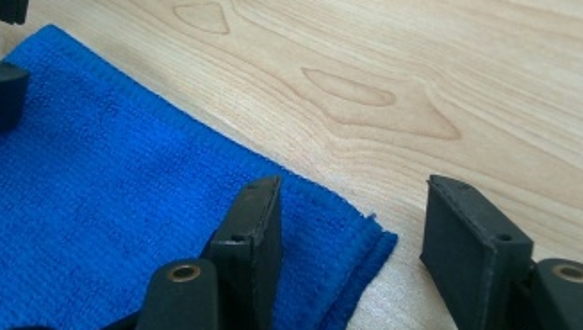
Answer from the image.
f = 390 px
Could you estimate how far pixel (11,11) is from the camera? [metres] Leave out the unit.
0.146

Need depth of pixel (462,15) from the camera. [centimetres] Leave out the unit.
14.8

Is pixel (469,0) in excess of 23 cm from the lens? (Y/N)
N

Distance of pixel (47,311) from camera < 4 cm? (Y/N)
N

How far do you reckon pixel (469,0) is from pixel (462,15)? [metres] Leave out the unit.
0.008

